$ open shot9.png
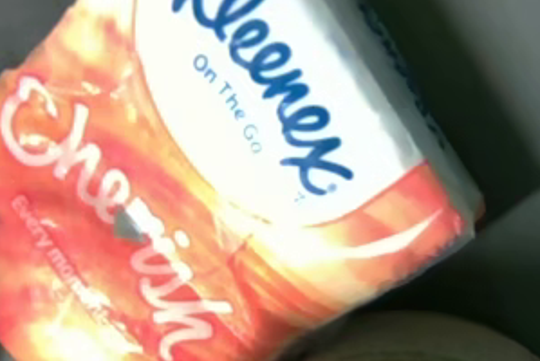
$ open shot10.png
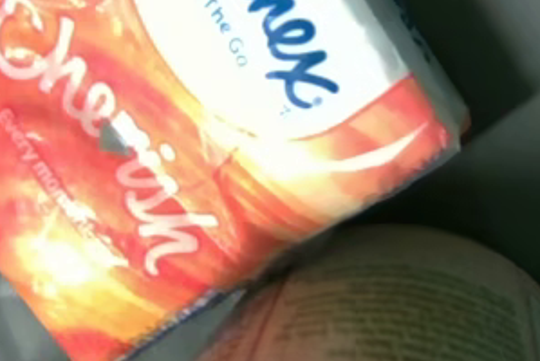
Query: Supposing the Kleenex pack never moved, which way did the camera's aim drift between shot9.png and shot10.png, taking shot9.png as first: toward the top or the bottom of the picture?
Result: the bottom
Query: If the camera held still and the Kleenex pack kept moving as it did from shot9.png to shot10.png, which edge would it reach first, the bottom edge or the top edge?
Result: the top edge
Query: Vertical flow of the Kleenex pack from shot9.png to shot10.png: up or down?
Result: up
